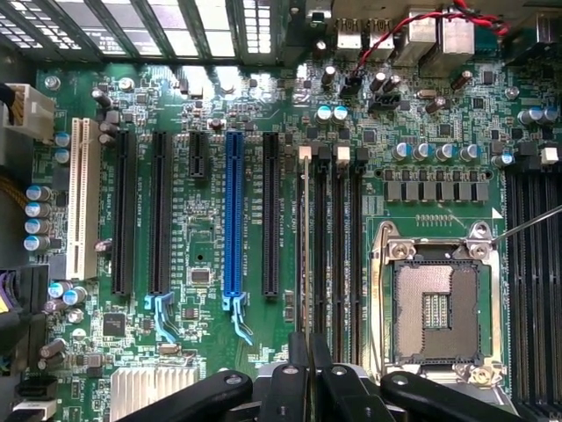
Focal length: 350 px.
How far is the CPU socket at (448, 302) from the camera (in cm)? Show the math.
Actual size ≈ 8.0 cm
Edge pixels: (368, 298), (502, 305)
Size in the image = √((502 - 368)² + (305 - 298)²) = 134 px
Distance from the camera = focal length × actual size / size in the image = 350 × 8.0 / 134 = 20.9 cm
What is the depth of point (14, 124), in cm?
17.2
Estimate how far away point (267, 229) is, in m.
0.197
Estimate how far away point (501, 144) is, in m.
0.206
